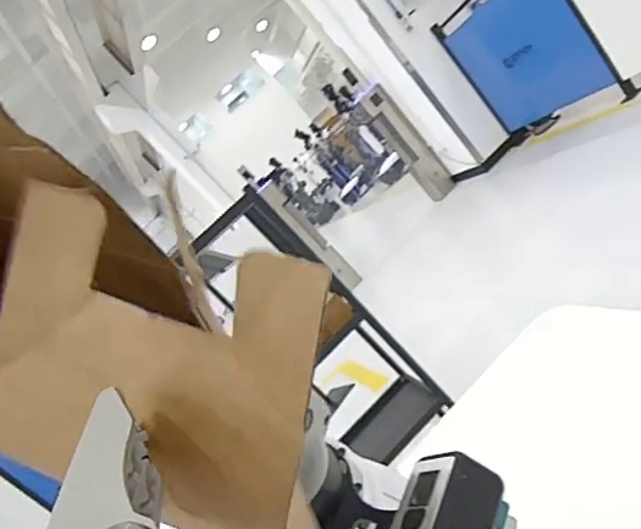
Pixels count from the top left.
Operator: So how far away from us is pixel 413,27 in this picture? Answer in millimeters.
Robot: It's 4003 mm away.
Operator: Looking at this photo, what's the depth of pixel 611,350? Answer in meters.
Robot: Roughly 0.581 m from the viewpoint.
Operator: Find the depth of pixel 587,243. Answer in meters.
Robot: It's about 2.363 m away.
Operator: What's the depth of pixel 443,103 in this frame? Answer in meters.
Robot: Its depth is about 4.124 m.
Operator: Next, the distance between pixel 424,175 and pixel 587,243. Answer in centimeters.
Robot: Close to 232.9 cm.
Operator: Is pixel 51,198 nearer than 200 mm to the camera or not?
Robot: Yes.
